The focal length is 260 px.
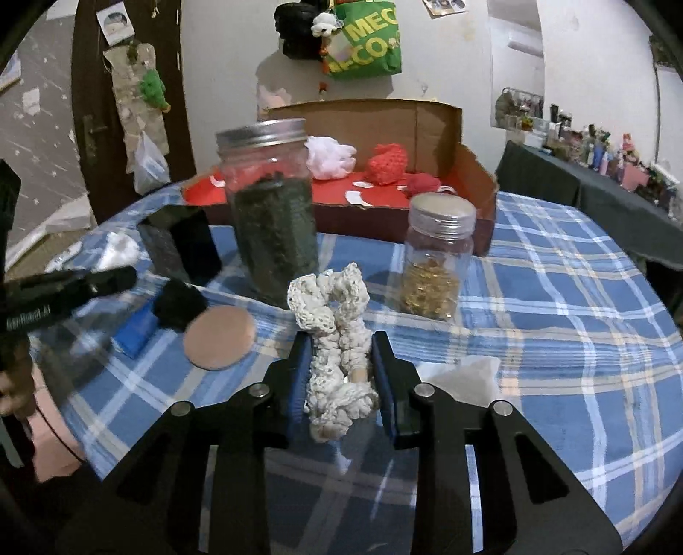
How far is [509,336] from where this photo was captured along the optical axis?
0.135 m

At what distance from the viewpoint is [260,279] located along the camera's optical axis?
0.175 metres

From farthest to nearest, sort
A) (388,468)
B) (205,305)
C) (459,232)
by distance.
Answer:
(205,305) > (459,232) > (388,468)

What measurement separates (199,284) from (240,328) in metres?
0.078

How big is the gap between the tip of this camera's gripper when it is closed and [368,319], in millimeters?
38

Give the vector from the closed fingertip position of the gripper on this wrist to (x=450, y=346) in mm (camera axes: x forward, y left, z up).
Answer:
(15, -66, -8)

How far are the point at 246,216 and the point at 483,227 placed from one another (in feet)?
0.642

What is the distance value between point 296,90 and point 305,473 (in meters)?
1.444

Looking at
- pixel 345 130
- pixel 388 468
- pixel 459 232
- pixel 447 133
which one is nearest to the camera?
pixel 388 468

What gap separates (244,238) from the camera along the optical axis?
159mm

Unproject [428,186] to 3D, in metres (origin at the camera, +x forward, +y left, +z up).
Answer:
(0.325, -0.119, 0.114)

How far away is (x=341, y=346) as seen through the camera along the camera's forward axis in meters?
0.111

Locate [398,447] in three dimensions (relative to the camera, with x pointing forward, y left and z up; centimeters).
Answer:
(6.5, -1.8, -5.3)

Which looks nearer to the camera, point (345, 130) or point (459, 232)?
point (459, 232)

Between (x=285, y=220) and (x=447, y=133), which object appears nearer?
(x=285, y=220)

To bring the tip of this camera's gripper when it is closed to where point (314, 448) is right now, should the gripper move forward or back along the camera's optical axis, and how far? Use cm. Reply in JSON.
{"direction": "back", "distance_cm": 2.3}

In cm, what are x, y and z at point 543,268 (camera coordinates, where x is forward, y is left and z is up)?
(20.9, -20.7, 0.4)

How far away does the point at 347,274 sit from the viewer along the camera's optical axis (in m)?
0.119

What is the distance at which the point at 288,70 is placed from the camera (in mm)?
1036

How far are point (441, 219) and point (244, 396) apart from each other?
12.3cm

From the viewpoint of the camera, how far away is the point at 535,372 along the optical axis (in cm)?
12.2

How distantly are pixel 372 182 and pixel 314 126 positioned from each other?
0.527ft

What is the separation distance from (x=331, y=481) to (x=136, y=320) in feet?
0.581

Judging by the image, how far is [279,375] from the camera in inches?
3.37

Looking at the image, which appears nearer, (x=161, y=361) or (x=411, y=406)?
(x=411, y=406)

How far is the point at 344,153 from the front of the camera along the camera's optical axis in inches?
16.15

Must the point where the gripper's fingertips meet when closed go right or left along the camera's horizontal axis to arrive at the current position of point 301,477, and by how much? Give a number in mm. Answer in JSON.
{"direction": "left", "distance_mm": 18}
